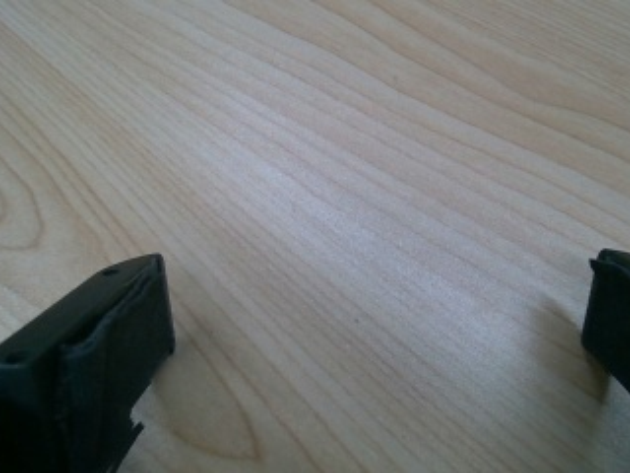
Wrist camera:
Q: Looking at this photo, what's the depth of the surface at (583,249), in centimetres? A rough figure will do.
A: Around 10 centimeters.
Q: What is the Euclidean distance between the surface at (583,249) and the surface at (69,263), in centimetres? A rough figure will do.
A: 13 centimeters or so.
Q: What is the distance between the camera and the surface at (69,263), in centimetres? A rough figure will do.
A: Around 11 centimeters.
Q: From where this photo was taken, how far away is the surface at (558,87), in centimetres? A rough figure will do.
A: I'd estimate 13 centimeters.
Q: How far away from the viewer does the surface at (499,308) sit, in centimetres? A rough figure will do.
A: 10 centimeters or so.
